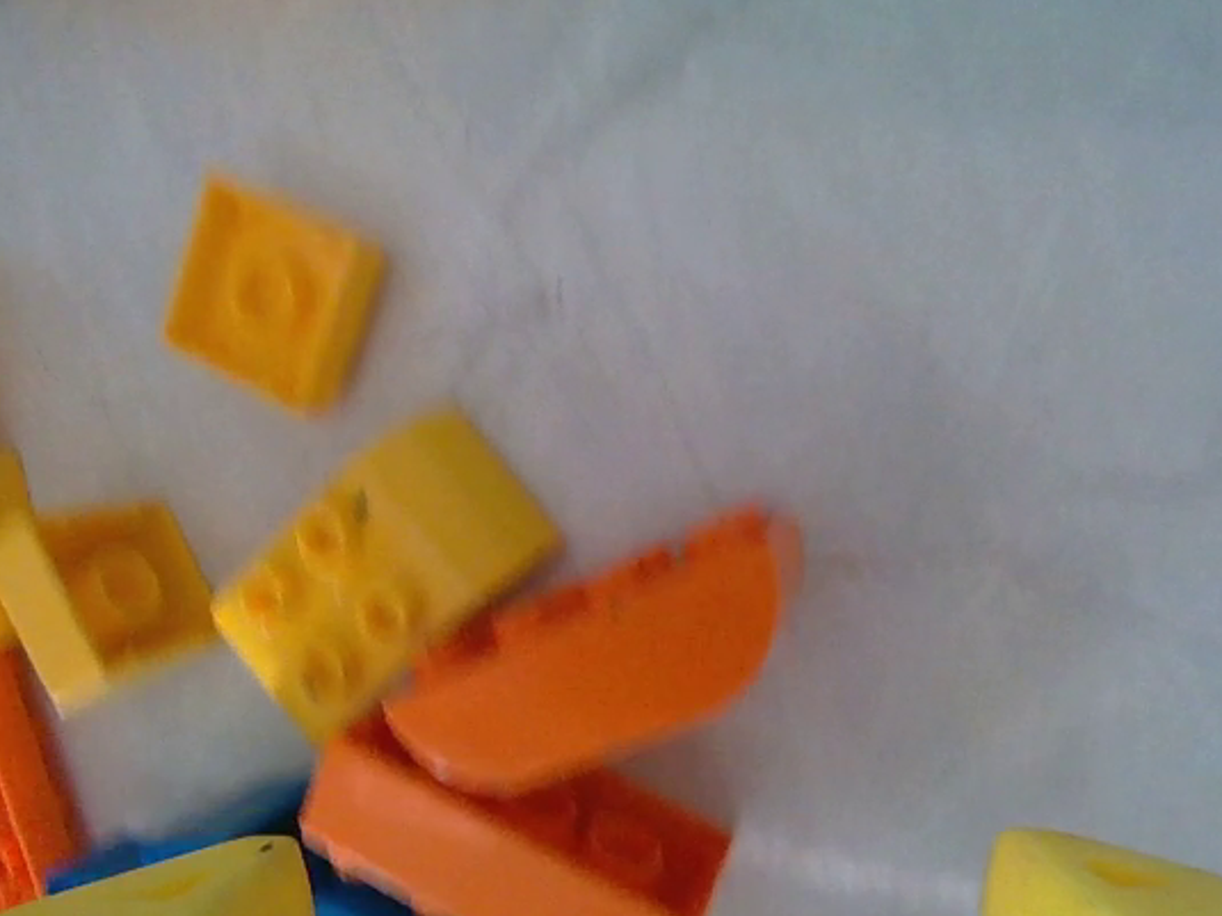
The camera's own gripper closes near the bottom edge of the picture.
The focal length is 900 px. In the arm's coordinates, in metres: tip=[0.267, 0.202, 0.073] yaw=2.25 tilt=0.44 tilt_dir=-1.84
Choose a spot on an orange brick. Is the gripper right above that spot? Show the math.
Orange brick: pixel (585, 876)
Going straight down, the gripper lands at: (737, 711)
Error right in the picture ≈ -0.017 m
Error up in the picture ≈ -0.017 m
Picture right, in the arm's axes = (cos(yaw), sin(yaw)) = (cos(2.25), sin(2.25)) = (-0.628, 0.778)
Picture up, in the arm's axes = (-sin(yaw), cos(yaw)) = (-0.778, -0.628)
Move = error right × picture right + error up × picture up = -0.017 × (-0.628, 0.778) + (-0.017) × (-0.778, -0.628) = (0.024, -0.003) m
Target = tip + move = (0.267, 0.202) + (0.024, -0.003) = (0.291, 0.199) m
Length of the move = √(0.024² + (-0.003)²) = 0.024 m
Lined up (within 0.02 m)? 0.024 ≥ 0.02, so no
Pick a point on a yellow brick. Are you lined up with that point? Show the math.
Yellow brick: pixel (423, 528)
Going straight down, the gripper lands at: (737, 711)
Error right in the picture ≈ -0.047 m
Error up in the picture ≈ 0.032 m
Picture right, in the arm's axes = (cos(yaw), sin(yaw)) = (cos(2.25), sin(2.25)) = (-0.628, 0.778)
Picture up, in the arm's axes = (-sin(yaw), cos(yaw)) = (-0.778, -0.628)
Move = error right × picture right + error up × picture up = -0.047 × (-0.628, 0.778) + 0.032 × (-0.778, -0.628) = (0.005, -0.057) m
Target = tip + move = (0.267, 0.202) + (0.005, -0.057) = (0.272, 0.145) m
Length of the move = √(0.005² + (-0.057)²) = 0.057 m
Lined up (within 0.02 m)? 0.057 ≥ 0.02, so no
